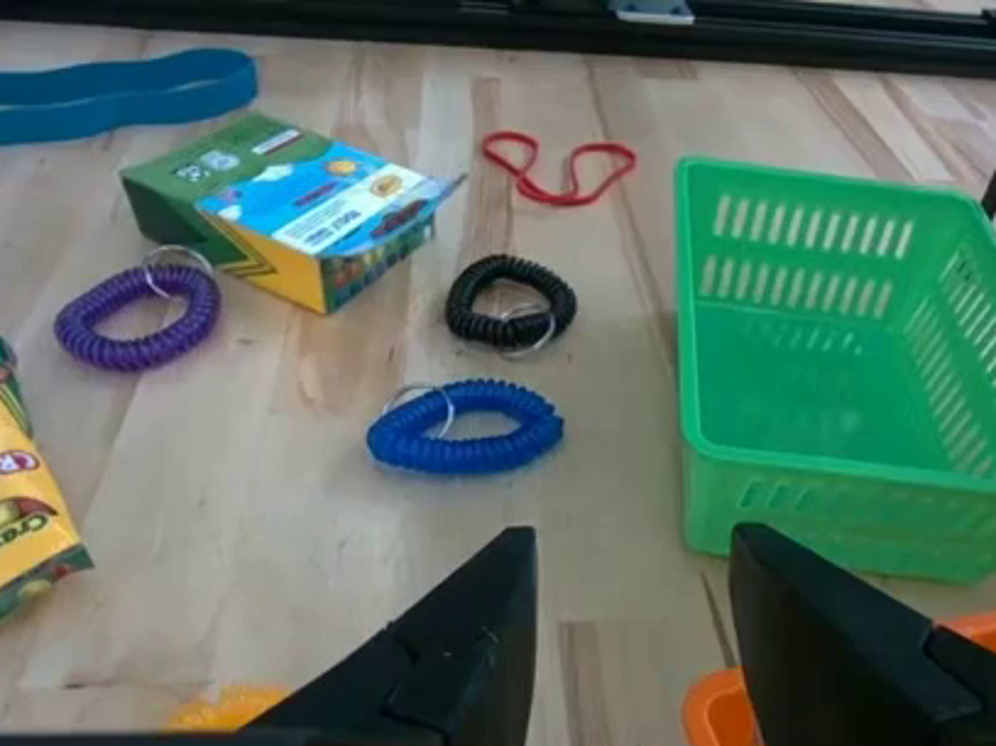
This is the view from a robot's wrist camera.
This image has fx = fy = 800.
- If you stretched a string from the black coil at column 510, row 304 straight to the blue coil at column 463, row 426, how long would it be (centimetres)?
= 7.1
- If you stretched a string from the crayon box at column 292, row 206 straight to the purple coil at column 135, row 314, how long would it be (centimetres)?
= 6.8
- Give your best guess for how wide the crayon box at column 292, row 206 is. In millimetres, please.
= 108
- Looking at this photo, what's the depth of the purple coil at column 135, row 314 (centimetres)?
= 28.7
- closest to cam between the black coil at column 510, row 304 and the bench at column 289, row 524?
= bench
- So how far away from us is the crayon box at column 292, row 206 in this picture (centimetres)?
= 29.9
